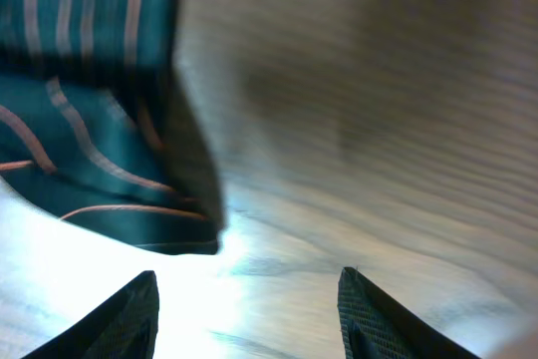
Advance the TCP 2.9 in along its approach direction: would it remain short of the dark teal cloth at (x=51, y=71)?
Options: Yes | No
No
How far sideways must you move the gripper to be aligned with the dark teal cloth?
Options: left by 2.9 in | right by 2.9 in
left by 2.9 in
